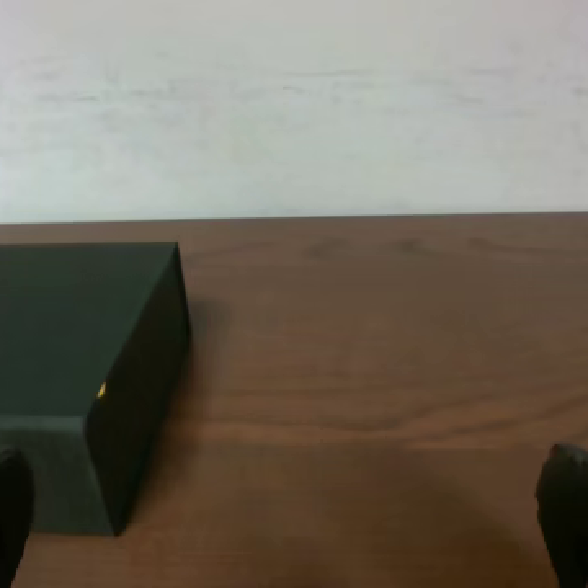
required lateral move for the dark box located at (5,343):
left
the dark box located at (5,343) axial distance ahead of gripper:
0.17 m
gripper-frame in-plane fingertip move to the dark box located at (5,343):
left: 0.15 m; down: 0.07 m
